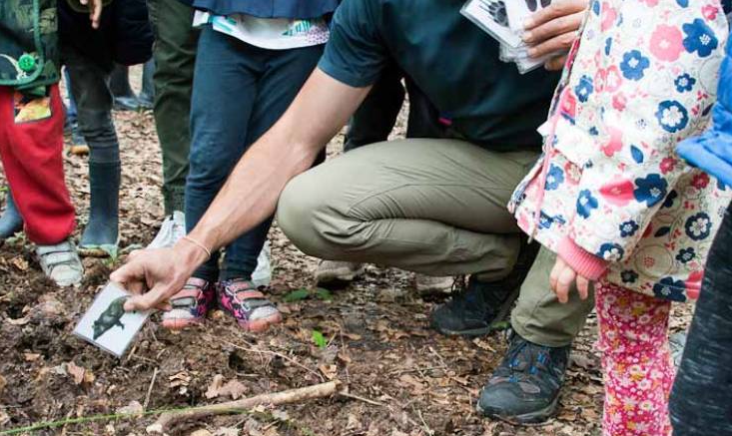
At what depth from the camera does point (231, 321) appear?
11.0 ft

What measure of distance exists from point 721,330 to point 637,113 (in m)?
0.44

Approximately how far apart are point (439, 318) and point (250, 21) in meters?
1.29

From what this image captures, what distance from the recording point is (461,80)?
301 centimetres

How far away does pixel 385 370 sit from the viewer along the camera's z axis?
3113mm

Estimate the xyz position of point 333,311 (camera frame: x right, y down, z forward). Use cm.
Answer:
(-13, 36, 355)

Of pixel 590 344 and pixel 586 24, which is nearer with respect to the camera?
pixel 586 24

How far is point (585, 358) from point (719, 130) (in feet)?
6.73

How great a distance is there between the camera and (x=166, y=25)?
146 inches

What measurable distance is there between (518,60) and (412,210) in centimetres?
72

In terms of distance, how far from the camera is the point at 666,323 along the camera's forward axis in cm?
221

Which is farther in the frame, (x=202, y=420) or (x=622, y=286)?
(x=202, y=420)

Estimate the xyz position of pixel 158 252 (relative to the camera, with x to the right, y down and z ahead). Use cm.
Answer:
(-55, 9, 246)

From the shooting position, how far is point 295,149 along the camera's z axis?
297 centimetres

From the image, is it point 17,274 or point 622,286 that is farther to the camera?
point 17,274

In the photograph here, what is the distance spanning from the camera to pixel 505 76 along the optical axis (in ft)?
9.71

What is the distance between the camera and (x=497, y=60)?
115 inches

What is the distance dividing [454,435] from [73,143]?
3689mm

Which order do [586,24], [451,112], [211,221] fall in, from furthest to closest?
[451,112]
[211,221]
[586,24]

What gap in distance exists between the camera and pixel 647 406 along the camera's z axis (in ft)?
7.09

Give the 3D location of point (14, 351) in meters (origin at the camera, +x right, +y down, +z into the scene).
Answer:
(-1.13, 0.43, 2.98)

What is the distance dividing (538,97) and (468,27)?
12.8 inches

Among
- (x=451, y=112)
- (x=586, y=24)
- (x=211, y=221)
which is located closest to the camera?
(x=586, y=24)
